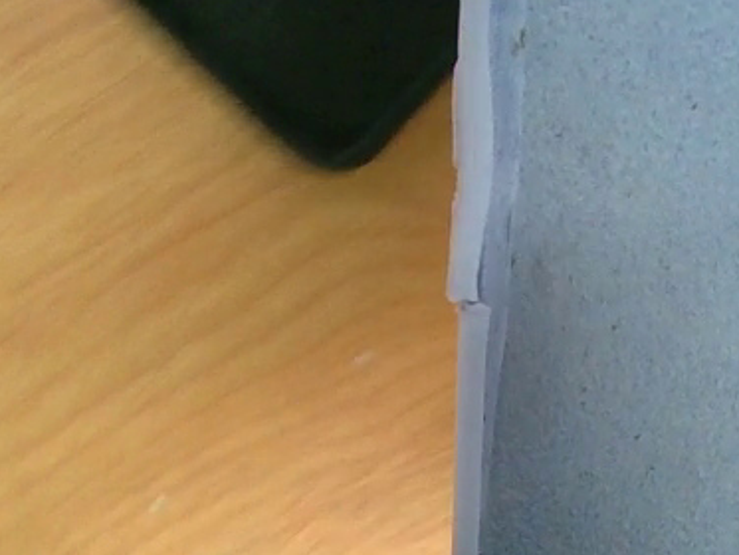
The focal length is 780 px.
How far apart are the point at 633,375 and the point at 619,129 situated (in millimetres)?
32

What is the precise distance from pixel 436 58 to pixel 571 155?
76mm

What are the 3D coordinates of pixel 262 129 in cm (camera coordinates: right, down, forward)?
(-2.3, -3.3, 17.9)

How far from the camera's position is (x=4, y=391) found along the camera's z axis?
186 mm

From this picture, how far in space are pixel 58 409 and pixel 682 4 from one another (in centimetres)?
15.4

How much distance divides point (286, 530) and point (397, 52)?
4.28 inches

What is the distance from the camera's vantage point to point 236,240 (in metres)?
0.180

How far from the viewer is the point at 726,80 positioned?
3.99 inches

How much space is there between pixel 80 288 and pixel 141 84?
0.157ft

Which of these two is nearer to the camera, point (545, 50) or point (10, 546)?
point (545, 50)

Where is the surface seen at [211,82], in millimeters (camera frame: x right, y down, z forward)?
(-35, -43, 181)

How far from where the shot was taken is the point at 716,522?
0.324 feet

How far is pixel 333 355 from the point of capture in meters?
0.177

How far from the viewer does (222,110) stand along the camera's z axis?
0.593 ft

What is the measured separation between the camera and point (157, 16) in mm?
180

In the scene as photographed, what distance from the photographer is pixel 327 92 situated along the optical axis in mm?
171

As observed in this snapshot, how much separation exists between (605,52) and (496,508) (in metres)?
0.061

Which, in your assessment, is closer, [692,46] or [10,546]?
[692,46]

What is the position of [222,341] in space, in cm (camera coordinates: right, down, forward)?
(-3.3, 1.5, 18.0)

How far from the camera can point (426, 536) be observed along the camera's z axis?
0.173m

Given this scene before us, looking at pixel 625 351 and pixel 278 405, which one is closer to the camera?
pixel 625 351
